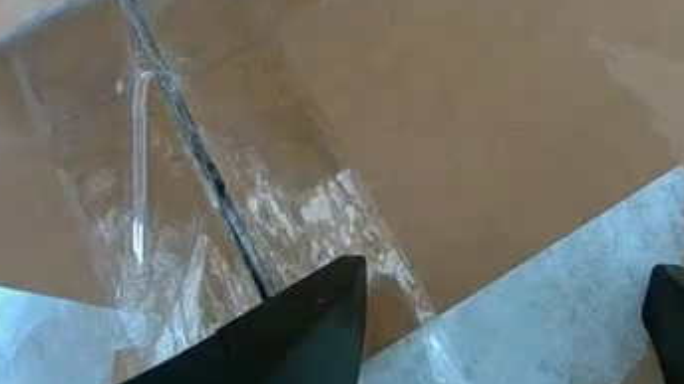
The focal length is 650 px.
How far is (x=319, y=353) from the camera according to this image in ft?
0.265

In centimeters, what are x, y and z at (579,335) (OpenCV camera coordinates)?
(4.0, 2.4, 10.3)

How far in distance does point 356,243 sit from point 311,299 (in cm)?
3.6

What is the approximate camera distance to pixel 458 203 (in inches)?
4.67

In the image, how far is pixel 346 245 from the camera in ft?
0.411

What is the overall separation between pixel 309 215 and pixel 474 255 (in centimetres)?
3.5

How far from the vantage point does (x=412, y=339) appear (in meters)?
0.112

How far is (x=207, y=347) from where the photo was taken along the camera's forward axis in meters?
0.077

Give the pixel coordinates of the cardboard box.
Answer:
(466, 118)

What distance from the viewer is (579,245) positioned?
4.28 inches

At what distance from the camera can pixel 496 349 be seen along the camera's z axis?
10.6cm

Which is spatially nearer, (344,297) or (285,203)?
(344,297)

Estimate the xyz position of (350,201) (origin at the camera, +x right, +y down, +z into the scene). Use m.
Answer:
(0.002, 0.002, 0.128)

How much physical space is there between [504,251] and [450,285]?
0.011 m

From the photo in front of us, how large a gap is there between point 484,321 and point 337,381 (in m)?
0.032

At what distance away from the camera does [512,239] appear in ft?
0.369
